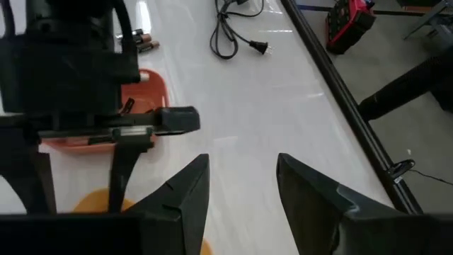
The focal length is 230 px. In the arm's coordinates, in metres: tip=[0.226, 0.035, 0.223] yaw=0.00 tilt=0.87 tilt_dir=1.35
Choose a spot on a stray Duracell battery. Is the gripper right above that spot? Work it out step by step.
Stray Duracell battery: pixel (146, 46)
Where the gripper would land: (191, 219)
Offset right in the image: about -0.099 m
Offset up in the image: about 0.280 m
Image right, in the arm's axes = (cos(yaw), sin(yaw)) = (cos(0.00), sin(0.00)) = (1.000, 0.000)
Image up, in the arm's axes = (-sin(yaw), cos(yaw)) = (0.000, 1.000)
Move = offset right * image right + offset up * image up = -0.099 * (1.000, 0.000) + 0.280 * (0.000, 1.000) = (-0.099, 0.280) m
Target = tip + move = (0.226, 0.035) + (-0.099, 0.280) = (0.127, 0.315) m
Length of the move = sqrt((-0.099)^2 + 0.280^2) = 0.297 m
Lined up (within 0.02 m)? 0.297 >= 0.02, so no
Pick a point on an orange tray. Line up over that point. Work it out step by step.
Orange tray: pixel (146, 92)
Where the gripper would land: (191, 219)
Offset right in the image: about -0.082 m
Offset up in the image: about 0.175 m
Image right, in the arm's axes = (cos(yaw), sin(yaw)) = (cos(0.00), sin(0.00)) = (1.000, 0.000)
Image up, in the arm's axes = (-sin(yaw), cos(yaw)) = (0.000, 1.000)
Move = offset right * image right + offset up * image up = -0.082 * (1.000, 0.000) + 0.175 * (0.000, 1.000) = (-0.082, 0.175) m
Target = tip + move = (0.226, 0.035) + (-0.082, 0.175) = (0.144, 0.210) m
Length of the move = sqrt((-0.082)^2 + 0.175^2) = 0.193 m
Lined up already (within 0.02 m)? 0.193 >= 0.02, so no
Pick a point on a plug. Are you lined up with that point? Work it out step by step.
Plug: pixel (260, 46)
Where the gripper would land: (191, 219)
Offset right in the image: about 0.116 m
Offset up in the image: about 0.335 m
Image right, in the arm's axes = (cos(yaw), sin(yaw)) = (cos(0.00), sin(0.00)) = (1.000, 0.000)
Image up, in the arm's axes = (-sin(yaw), cos(yaw)) = (0.000, 1.000)
Move = offset right * image right + offset up * image up = 0.116 * (1.000, 0.000) + 0.335 * (0.000, 1.000) = (0.116, 0.335) m
Target = tip + move = (0.226, 0.035) + (0.116, 0.335) = (0.342, 0.370) m
Length of the move = sqrt(0.116^2 + 0.335^2) = 0.355 m
Lined up (within 0.02 m)? 0.355 >= 0.02, so no
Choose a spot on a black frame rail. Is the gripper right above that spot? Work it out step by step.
Black frame rail: pixel (405, 202)
Where the gripper would land: (191, 219)
Offset right in the image: about 0.379 m
Offset up in the image: about 0.039 m
Image right, in the arm's axes = (cos(yaw), sin(yaw)) = (cos(0.00), sin(0.00)) = (1.000, 0.000)
Image up, in the arm's axes = (-sin(yaw), cos(yaw)) = (0.000, 1.000)
Move = offset right * image right + offset up * image up = 0.379 * (1.000, 0.000) + 0.039 * (0.000, 1.000) = (0.379, 0.039) m
Target = tip + move = (0.226, 0.035) + (0.379, 0.039) = (0.605, 0.074) m
Length of the move = sqrt(0.379^2 + 0.039^2) = 0.381 m
Lined up (within 0.02 m)? 0.381 >= 0.02, so no
